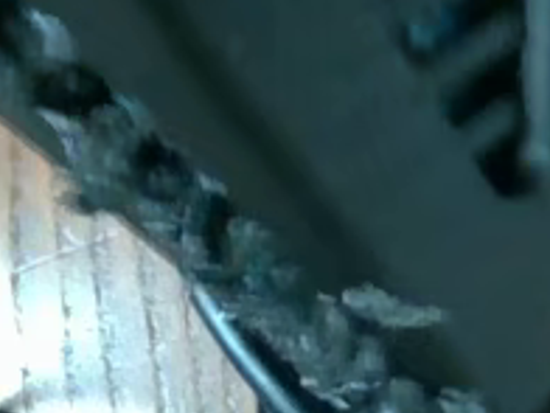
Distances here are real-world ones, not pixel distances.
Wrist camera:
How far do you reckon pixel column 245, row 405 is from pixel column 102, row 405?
The distance is about 2.6 centimeters.

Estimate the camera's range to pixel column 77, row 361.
Roughly 16.6 centimeters from the viewpoint.

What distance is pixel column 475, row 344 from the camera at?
Somewhere near 5.7 centimeters.

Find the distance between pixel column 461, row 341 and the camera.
Approximately 5.6 centimeters.

